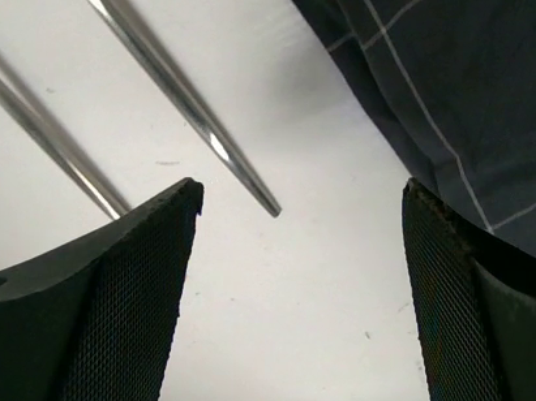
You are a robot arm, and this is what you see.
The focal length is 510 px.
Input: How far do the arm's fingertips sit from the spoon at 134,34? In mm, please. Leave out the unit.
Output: 88
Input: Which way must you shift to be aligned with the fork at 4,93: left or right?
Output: left
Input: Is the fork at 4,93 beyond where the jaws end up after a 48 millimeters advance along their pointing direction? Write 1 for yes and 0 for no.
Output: 1
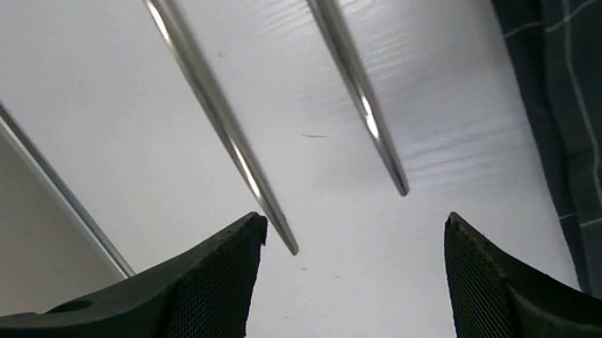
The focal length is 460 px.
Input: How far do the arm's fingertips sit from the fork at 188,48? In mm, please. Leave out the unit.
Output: 125
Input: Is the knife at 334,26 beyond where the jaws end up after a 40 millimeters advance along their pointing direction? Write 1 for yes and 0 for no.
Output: 1
